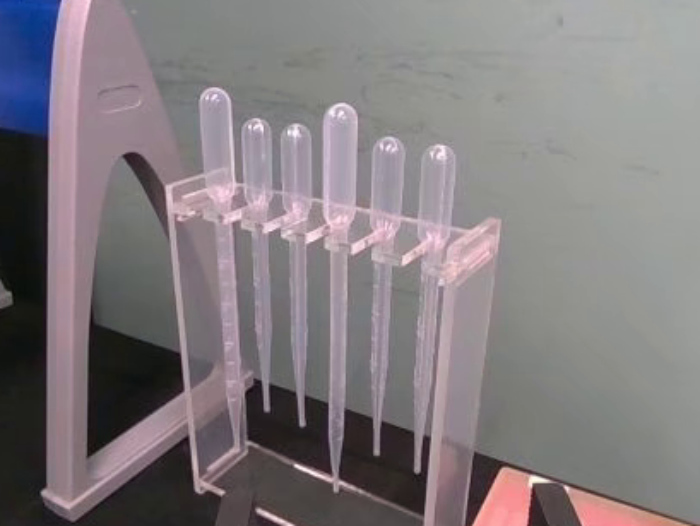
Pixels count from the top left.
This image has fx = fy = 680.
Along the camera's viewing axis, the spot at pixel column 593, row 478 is 73.7 centimetres out.
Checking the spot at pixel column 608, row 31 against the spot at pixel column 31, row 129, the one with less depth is the spot at pixel column 31, row 129.
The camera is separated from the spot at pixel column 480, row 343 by 29.9 centimetres.
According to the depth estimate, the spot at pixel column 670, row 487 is 69.4 centimetres from the camera.
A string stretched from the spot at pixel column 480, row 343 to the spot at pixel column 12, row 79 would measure 27.7 centimetres.
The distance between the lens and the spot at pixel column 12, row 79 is 35.6 centimetres.
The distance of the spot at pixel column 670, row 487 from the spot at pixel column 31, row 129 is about 67.8 centimetres.
